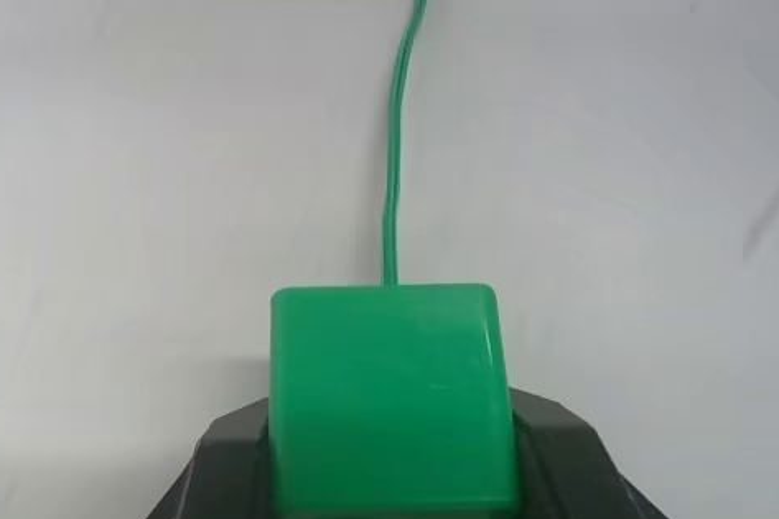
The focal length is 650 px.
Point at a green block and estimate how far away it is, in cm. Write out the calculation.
Position in the image: (392, 434)
Edge pixels: (270, 423), (511, 417)
Size in the image = √((511 − 270)² + (423 − 417)²) = 241 px
Real size ≈ 2.8 cm
Depth = focal length × real size / size in the image = 650 × 2.8 / 241 = 7.6 cm
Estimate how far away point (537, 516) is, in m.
0.068
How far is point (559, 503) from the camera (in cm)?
6.4
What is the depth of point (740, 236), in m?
0.120
